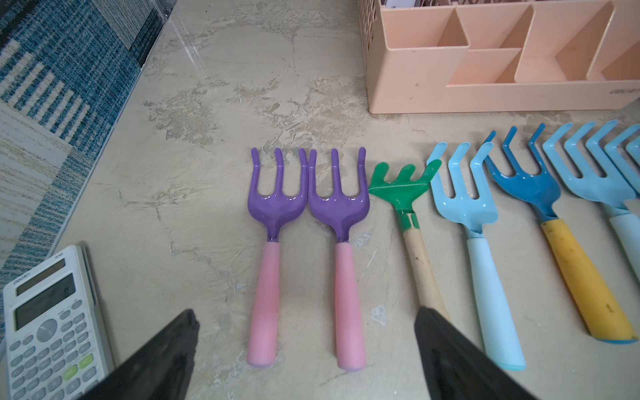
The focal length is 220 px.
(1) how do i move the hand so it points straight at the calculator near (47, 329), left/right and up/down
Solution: 10.1 in to the left, 4.8 in down
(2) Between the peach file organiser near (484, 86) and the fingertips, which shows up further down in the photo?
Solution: the fingertips
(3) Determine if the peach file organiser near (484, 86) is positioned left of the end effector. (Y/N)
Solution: N
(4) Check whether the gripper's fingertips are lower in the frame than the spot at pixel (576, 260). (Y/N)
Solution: Y
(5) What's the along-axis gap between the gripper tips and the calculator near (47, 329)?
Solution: 3.0 in
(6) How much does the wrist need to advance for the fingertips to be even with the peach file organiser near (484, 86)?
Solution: 9.1 in
